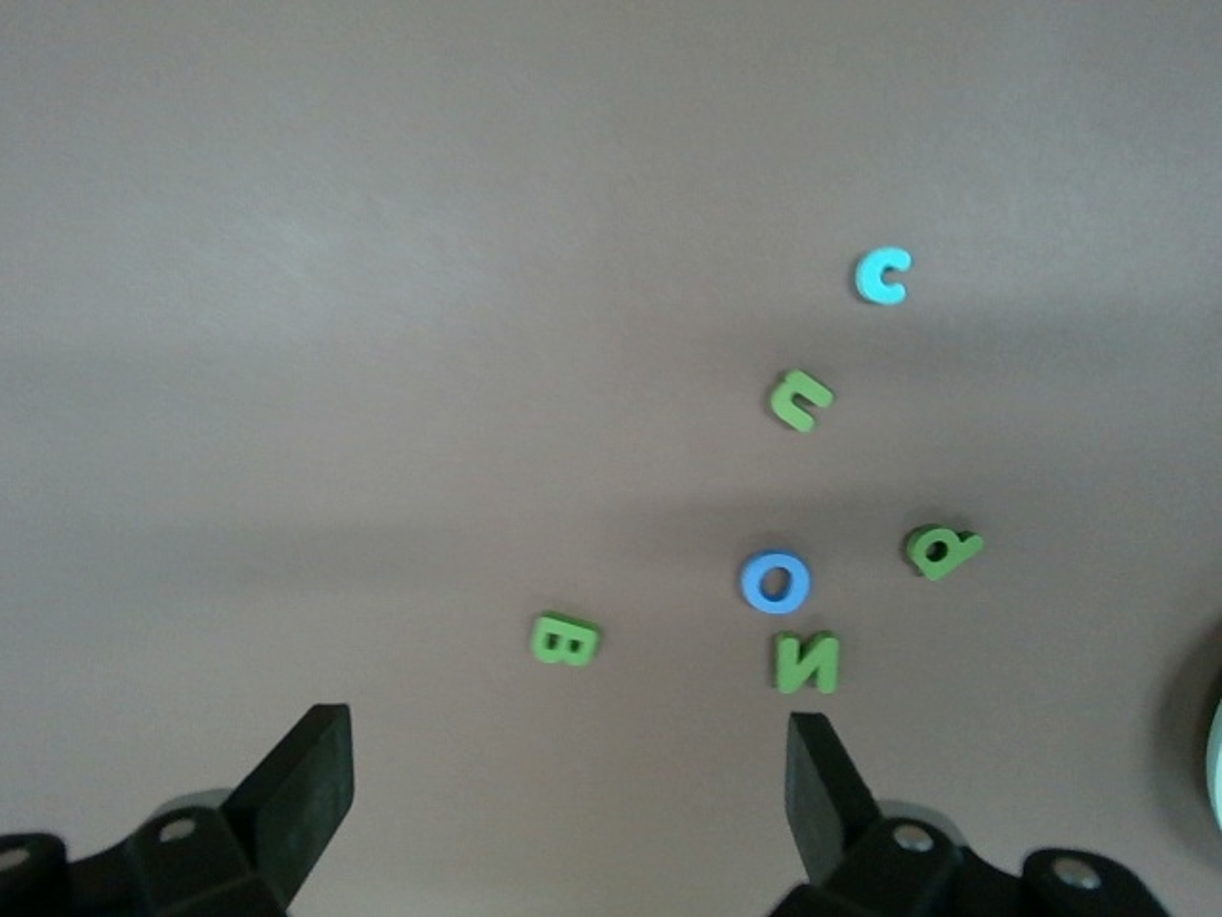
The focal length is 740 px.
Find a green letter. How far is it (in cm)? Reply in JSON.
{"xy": [799, 663], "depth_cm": 38.1}
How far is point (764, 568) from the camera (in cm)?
36.9
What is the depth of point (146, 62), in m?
0.329
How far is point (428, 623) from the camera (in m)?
0.387
